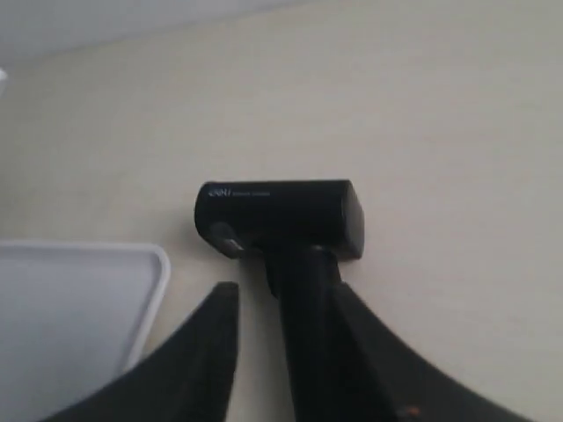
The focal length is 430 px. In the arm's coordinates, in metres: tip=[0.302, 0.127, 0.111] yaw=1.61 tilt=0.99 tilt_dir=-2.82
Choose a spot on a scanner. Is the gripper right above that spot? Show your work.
Scanner: pixel (281, 211)
Going straight down, the gripper lands at: (383, 397)
Offset right in the image ≈ -0.035 m
Offset up in the image ≈ 0.089 m
Image right, in the arm's axes = (cos(yaw), sin(yaw)) = (cos(1.61), sin(1.61)) = (-0.039, 0.999)
Image up, in the arm's axes = (-sin(yaw), cos(yaw)) = (-0.999, -0.039)
Move = offset right × image right + offset up × image up = -0.035 × (-0.039, 0.999) + 0.089 × (-0.999, -0.039) = (-0.088, -0.038) m
Target = tip + move = (0.302, 0.127) + (-0.088, -0.038) = (0.214, 0.089) m
Length of the move = √((-0.088)² + (-0.038)²) = 0.096 m
Lined up (within 0.02 m)? 0.096 ≥ 0.02, so no
